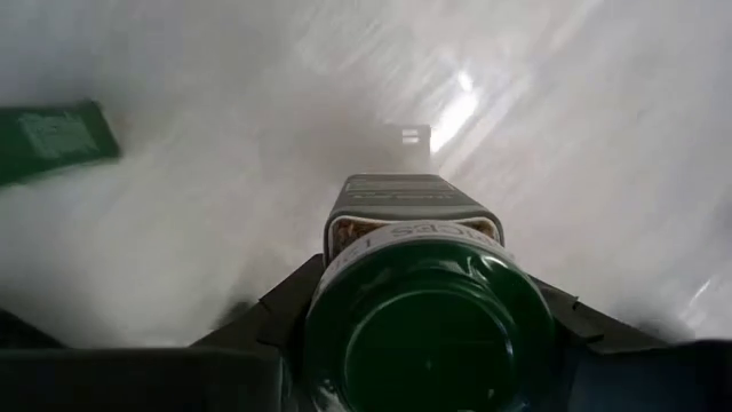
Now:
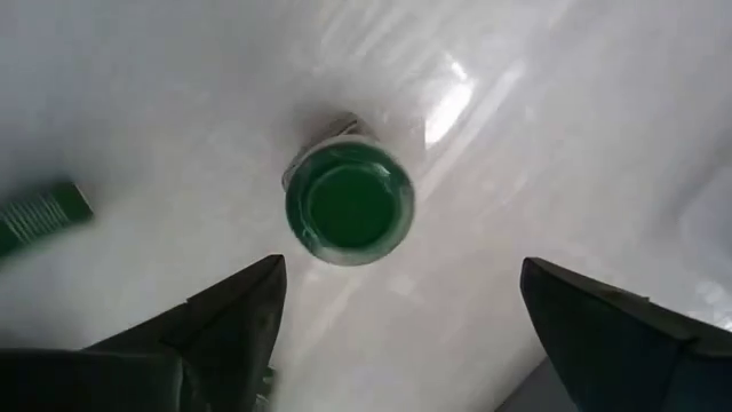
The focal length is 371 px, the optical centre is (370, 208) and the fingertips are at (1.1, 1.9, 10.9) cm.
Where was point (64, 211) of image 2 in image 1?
[92, 136]
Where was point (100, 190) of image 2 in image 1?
[126, 120]
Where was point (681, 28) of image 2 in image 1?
out of view
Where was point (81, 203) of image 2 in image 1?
[107, 132]
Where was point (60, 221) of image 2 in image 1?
[86, 148]
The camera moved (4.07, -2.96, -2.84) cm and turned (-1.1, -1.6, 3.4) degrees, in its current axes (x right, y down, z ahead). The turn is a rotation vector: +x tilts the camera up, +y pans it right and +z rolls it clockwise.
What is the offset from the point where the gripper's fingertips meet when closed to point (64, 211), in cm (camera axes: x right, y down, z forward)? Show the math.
In image 1: (92, 136)
Lens distortion: small
Without the rotation = (92, 136) rotated by (1.1, 1.6, -3.4) degrees = (103, 146)
Disparity in y = 146 - 211 = -65 px
Pixels from centre = 146 - 208 = -62 px
Depth = (focal length · move down - pixels from centre · move ahead) / disparity = (371 · (-2.96) - (-62) · (-2.84)) / (-65) = (-1098.16 - 176.08) / (-65) = -1274.24 / (-65) = 19.6 cm
Right of the camera ≈ -16.4 cm
Down from the camera ≈ 0.1 cm
Offset = (right, down, depth) - fingertips = (-16.4, 0.1, 19.6) - (1.1, 1.9, 10.9) = (-17.5, -1.8, 8.7) cm
Is that point where the fingertips would close? no
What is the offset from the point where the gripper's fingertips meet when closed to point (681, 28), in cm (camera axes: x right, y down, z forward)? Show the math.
In image 1: out of view, so can't triangulate
Depth ≈ 22.4 cm
Right of the camera ≈ 19.0 cm
Down from the camera ≈ -11.0 cm
Offset = (right, down, depth) - fingertips = (19.0, -11.0, 22.4) - (1.1, 1.9, 10.9) = (17.9, -12.9, 11.5) cm
Is that point where the fingertips would close? no
